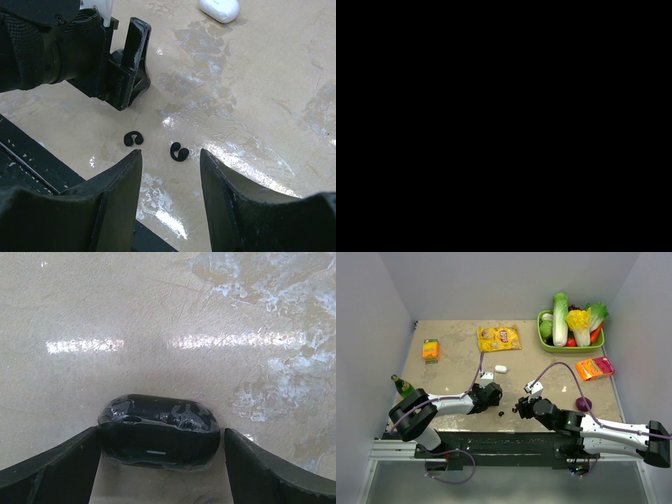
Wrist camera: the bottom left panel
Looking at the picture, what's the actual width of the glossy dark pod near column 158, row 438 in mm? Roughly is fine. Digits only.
38
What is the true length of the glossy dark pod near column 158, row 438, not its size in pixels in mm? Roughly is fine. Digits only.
66
